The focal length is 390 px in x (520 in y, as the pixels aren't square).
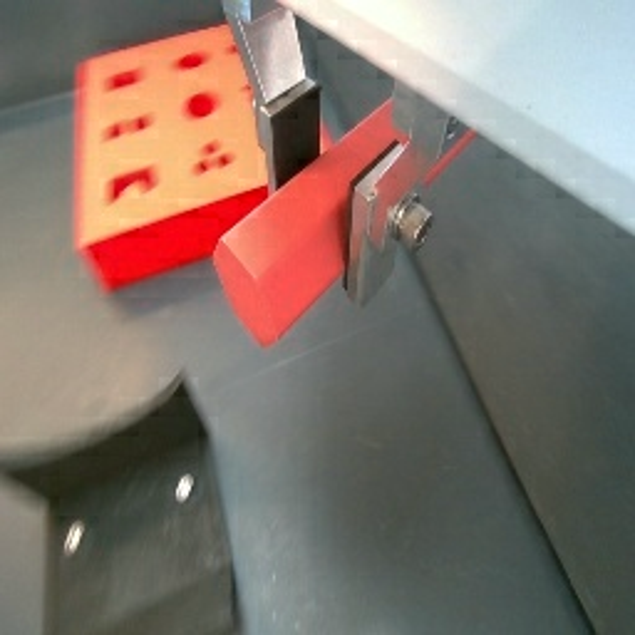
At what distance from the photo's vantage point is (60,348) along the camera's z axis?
337 mm

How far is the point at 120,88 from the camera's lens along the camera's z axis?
41.8cm

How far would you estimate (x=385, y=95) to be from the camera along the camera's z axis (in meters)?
0.42

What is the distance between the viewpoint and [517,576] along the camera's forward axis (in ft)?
0.83

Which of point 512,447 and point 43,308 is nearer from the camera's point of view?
point 512,447

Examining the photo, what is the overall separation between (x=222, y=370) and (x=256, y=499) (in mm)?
87

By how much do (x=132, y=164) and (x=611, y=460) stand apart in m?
0.41

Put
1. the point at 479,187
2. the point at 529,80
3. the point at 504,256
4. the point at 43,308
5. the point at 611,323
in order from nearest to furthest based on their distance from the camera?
the point at 529,80 → the point at 611,323 → the point at 504,256 → the point at 479,187 → the point at 43,308

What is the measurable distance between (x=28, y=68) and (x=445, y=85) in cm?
59.3

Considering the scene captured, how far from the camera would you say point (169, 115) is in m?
0.39

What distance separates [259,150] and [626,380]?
314mm

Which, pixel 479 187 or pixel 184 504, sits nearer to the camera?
pixel 184 504

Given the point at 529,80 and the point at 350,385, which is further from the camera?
the point at 350,385

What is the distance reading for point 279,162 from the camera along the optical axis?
132 mm

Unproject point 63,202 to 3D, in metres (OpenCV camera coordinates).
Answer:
(-0.267, -0.094, 0.415)

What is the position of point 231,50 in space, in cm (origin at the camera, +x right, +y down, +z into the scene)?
(-9.1, -23.1, 44.5)

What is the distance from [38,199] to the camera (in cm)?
41.8

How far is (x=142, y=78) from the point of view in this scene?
42.6 cm

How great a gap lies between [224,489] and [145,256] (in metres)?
0.18

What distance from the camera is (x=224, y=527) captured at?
0.875ft

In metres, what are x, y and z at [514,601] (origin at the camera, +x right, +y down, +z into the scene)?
(0.132, 0.138, 0.248)

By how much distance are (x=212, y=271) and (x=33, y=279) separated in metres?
0.17

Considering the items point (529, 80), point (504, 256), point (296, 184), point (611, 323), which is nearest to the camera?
point (529, 80)
